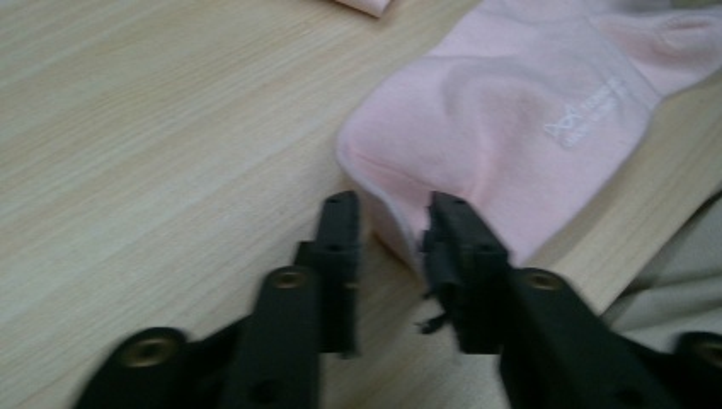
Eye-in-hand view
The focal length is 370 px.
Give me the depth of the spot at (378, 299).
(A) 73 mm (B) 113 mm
B
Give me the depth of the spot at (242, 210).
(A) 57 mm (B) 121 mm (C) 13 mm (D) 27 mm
B
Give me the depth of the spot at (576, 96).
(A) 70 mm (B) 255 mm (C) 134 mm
C
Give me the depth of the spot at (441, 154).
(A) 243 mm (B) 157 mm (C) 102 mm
C
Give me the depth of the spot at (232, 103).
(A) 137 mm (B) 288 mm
A
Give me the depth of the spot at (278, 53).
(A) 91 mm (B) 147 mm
B
